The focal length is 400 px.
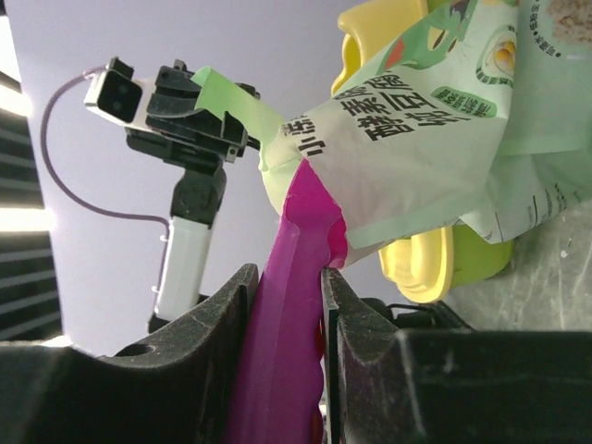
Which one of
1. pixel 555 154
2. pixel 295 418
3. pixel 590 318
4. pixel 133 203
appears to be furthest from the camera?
pixel 133 203

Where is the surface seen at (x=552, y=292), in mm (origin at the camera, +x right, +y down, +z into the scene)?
(223, 61, 339)

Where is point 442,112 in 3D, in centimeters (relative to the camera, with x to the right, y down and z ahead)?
(8.0, -5.9, 21.5)

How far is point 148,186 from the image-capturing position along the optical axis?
37.80 inches

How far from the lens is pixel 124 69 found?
0.405 metres

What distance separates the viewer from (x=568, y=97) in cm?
21.0

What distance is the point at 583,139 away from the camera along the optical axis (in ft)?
0.711

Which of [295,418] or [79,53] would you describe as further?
[79,53]

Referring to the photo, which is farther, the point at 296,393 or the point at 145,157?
the point at 145,157

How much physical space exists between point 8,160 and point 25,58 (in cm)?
228.4

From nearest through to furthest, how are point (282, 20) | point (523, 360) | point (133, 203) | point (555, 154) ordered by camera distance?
point (523, 360)
point (555, 154)
point (282, 20)
point (133, 203)

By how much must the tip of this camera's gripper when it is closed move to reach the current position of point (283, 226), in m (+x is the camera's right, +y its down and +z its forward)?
(-0.004, -0.016, 0.013)

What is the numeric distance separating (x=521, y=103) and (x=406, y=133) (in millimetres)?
71

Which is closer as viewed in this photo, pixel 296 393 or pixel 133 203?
pixel 296 393

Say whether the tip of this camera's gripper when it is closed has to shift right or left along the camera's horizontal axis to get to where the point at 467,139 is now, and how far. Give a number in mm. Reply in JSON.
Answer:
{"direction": "right", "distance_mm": 88}

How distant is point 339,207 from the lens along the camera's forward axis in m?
0.178

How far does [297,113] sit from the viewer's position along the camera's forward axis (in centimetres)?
91.5

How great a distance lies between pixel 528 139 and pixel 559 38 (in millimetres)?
54

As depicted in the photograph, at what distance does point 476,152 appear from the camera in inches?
7.77

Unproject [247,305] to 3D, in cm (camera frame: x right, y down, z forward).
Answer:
(-1.4, 2.5, 11.8)

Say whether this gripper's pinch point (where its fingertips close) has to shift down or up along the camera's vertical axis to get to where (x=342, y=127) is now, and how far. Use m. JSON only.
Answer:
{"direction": "up", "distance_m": 0.068}

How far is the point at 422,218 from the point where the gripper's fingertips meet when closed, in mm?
80

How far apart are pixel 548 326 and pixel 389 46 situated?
0.913ft

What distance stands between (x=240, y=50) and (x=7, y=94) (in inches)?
100.98

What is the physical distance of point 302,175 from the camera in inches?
7.23

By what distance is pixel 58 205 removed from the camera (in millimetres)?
984

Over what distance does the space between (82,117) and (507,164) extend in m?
0.968
